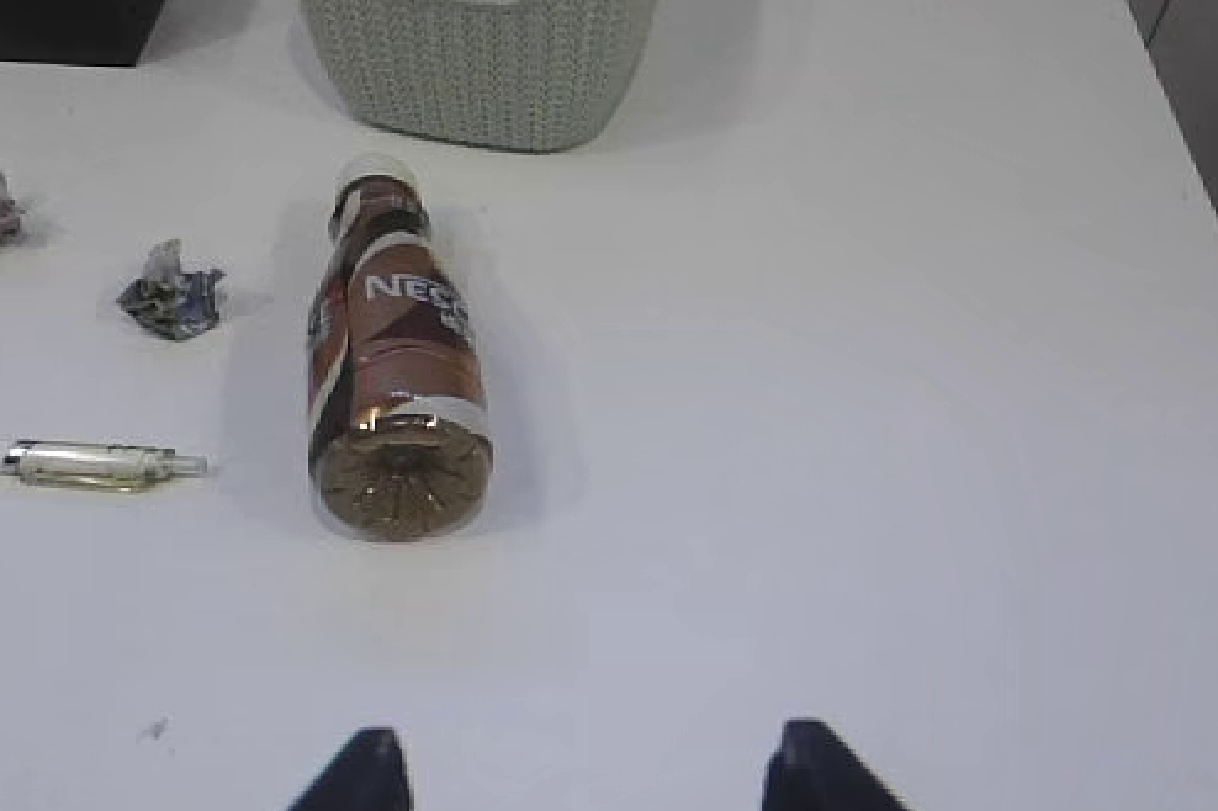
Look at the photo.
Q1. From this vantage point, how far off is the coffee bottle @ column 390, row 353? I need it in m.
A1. about 0.377 m

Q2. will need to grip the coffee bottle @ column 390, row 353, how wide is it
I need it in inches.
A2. about 2.1 in

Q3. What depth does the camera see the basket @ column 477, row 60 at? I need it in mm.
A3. about 496 mm

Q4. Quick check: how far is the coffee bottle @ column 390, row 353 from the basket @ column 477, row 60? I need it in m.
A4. about 0.181 m

